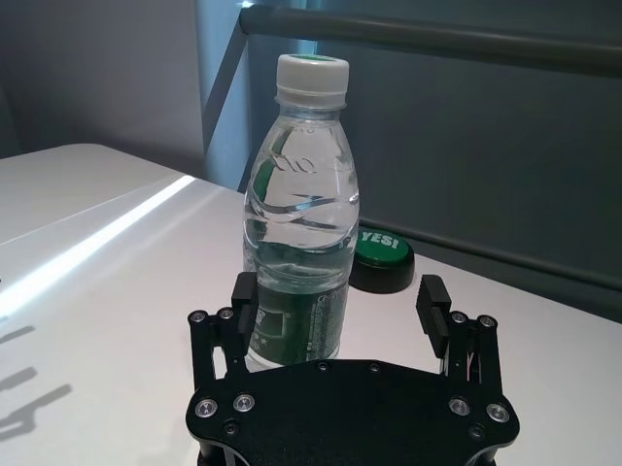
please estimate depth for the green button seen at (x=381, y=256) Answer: 39.1 centimeters.
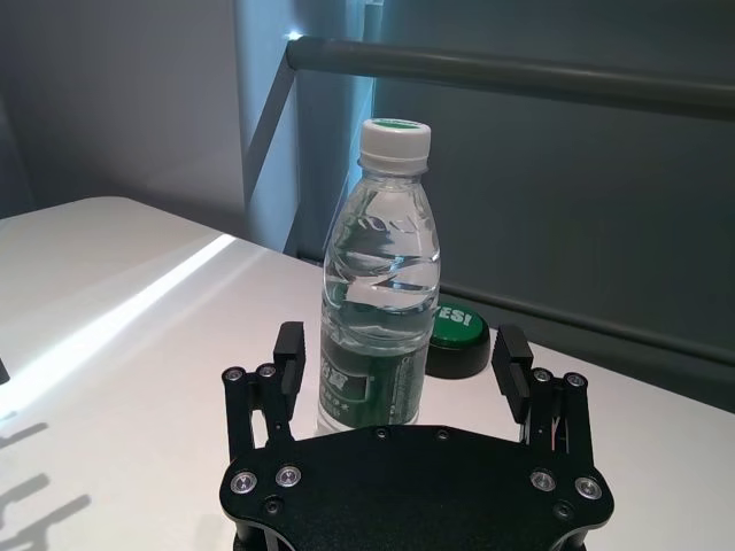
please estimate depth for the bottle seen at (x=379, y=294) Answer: 21.1 centimeters.
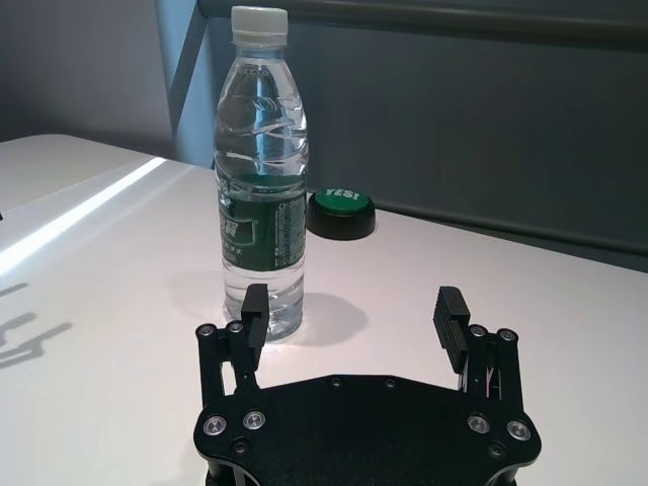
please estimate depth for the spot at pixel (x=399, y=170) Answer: 103.1 centimeters.
